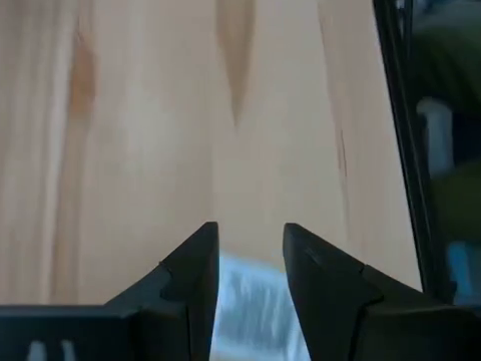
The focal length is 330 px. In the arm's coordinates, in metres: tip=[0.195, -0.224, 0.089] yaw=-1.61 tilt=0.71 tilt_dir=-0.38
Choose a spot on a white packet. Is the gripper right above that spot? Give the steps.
White packet: pixel (249, 307)
Going straight down, the gripper lands at: (207, 259)
Offset right in the picture ≈ 0.024 m
Offset up in the picture ≈ -0.025 m
Picture right, in the arm's axes = (cos(yaw), sin(yaw)) = (cos(-1.61), sin(-1.61)) = (-0.039, -0.999)
Picture up, in the arm's axes = (-sin(yaw), cos(yaw)) = (0.999, -0.039)
Move = offset right × picture right + offset up × picture up = 0.024 × (-0.039, -0.999) + (-0.025) × (0.999, -0.039) = (-0.026, -0.023) m
Goal = tip + move = (0.195, -0.224) + (-0.026, -0.023) = (0.169, -0.247) m
Length of the move = √((-0.026)² + (-0.023)²) = 0.035 m
Lined up (within 0.02 m)? 0.035 ≥ 0.02, so no
